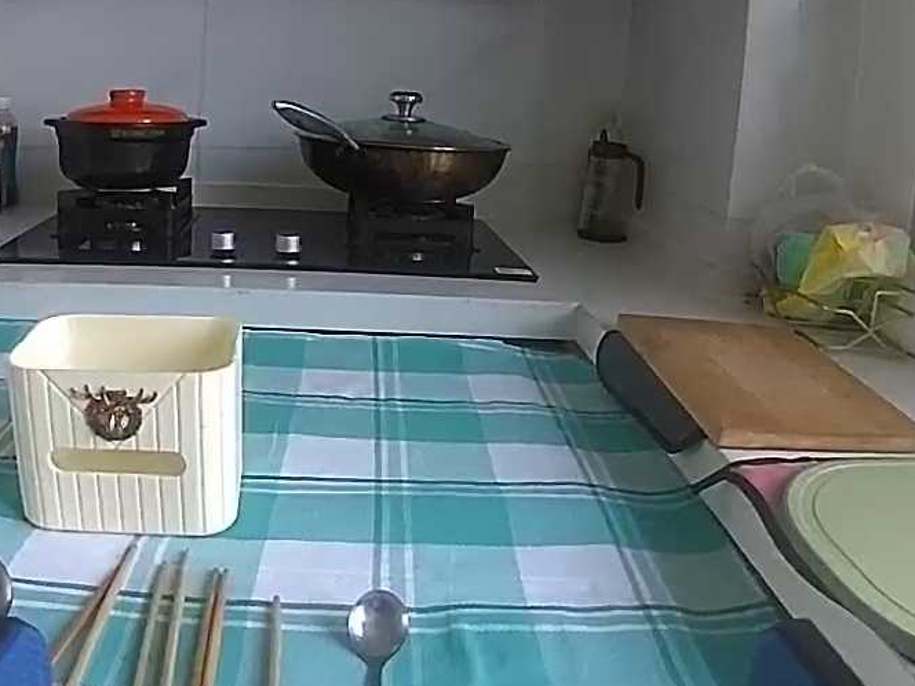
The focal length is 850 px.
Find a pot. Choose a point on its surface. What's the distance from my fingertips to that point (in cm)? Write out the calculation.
Where the fingertips would meet: at (403, 603), depth ≈ 12.9 cm
Pot: at (400, 160), depth ≈ 113.4 cm
Forward = object depth − fingertip depth = 113.4 − 12.9 = 100.5 cm
Right of the fingertips ≈ 0.4 cm
Down from the fingertips ≈ -32.3 cm
Straight-line distance = √(forward² + right² + down²) = √(100.5² + 0.4² + (-32.3)²) = 105.6 cm
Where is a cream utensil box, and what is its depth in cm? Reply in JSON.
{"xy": [124, 402], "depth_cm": 54.4}
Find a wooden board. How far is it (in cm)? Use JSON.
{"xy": [753, 383], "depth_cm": 73.5}
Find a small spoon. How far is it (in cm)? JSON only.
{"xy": [378, 626], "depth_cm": 48.2}
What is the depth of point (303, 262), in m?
1.12
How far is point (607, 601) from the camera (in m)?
0.54
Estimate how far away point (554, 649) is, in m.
0.49
